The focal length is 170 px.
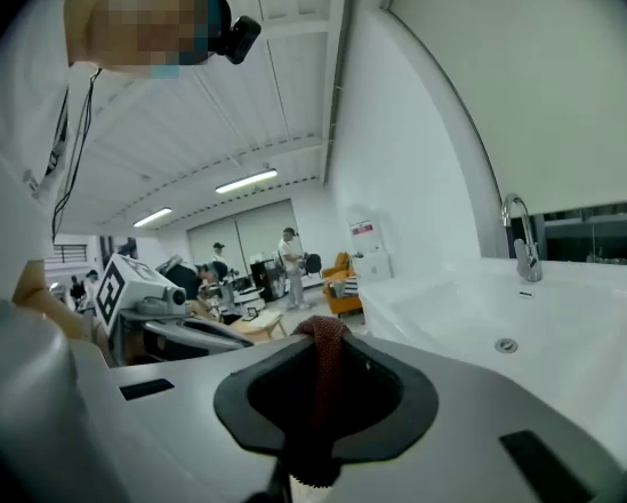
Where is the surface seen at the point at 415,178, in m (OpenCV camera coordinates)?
(0.588, -0.427, 0.866)

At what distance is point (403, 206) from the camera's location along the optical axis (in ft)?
3.526

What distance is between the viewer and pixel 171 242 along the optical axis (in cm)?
373.7

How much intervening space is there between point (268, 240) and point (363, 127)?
3.035 meters

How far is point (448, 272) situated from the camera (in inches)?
24.90

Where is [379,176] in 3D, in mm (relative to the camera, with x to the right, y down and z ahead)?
(549, -631, 1317)

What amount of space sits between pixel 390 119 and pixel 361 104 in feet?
1.734

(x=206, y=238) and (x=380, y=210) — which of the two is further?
(x=206, y=238)

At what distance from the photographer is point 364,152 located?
1.483 meters

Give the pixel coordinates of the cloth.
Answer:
[323, 393]

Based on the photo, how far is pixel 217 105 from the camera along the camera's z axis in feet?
4.904

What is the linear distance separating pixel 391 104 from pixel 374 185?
0.741 meters

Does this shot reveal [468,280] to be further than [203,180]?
No

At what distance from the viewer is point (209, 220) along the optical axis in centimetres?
372.7

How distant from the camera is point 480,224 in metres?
0.522

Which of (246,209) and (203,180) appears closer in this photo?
(203,180)

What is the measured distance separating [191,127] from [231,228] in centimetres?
235.9

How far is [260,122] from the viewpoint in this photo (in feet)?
6.603
